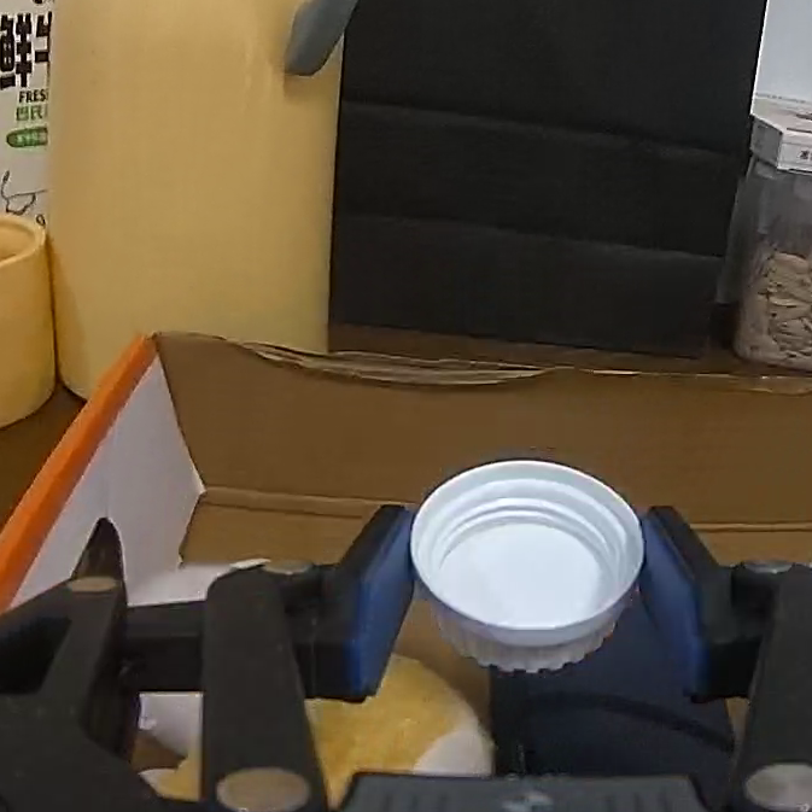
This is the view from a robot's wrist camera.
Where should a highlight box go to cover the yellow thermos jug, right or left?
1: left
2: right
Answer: 1: left
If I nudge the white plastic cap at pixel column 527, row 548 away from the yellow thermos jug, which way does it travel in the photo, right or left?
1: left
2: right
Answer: 2: right
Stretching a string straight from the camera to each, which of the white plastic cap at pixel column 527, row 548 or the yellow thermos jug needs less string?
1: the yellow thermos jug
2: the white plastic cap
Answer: 2: the white plastic cap
